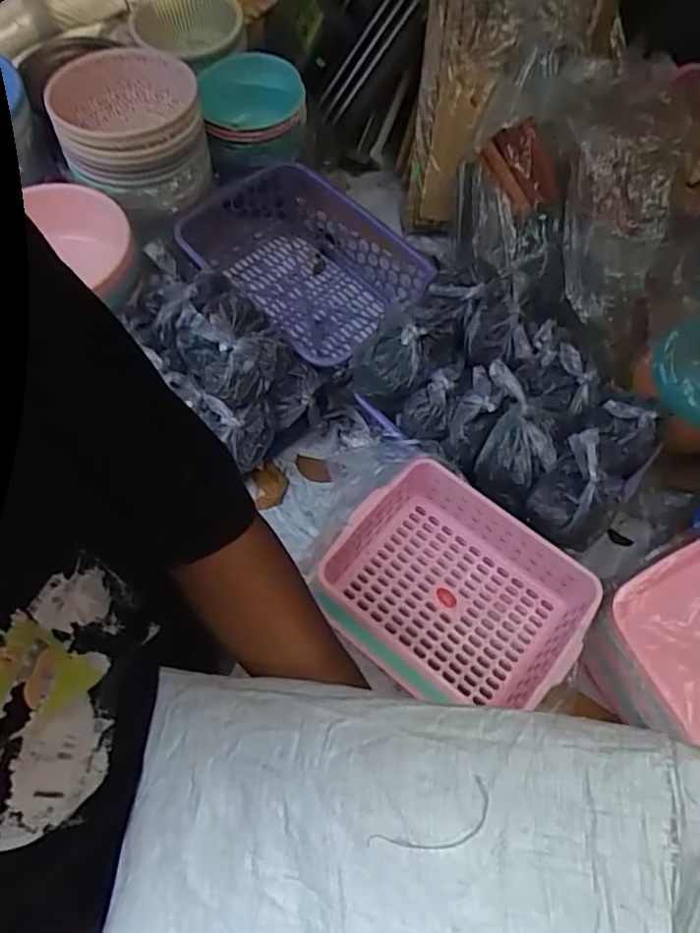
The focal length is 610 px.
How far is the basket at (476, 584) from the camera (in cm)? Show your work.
Edge pixels: (349, 519), (566, 675)
True size ≈ 34.8 cm
Apparent size = sqrt((566 - 349)^2 + (675 - 519)^2) = 267 px
Depth = focal length * true size / apparent size = 610 * 34.8 / 267 = 79.5 cm
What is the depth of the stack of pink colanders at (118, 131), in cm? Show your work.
Edge pixels: (134, 47), (135, 217)
True size ≈ 29.3 cm
Apparent size = sqrt((135 - 134)^2 + (217 - 47)^2) = 170 px
Depth = focal length * true size / apparent size = 610 * 29.3 / 170 = 105.1 cm
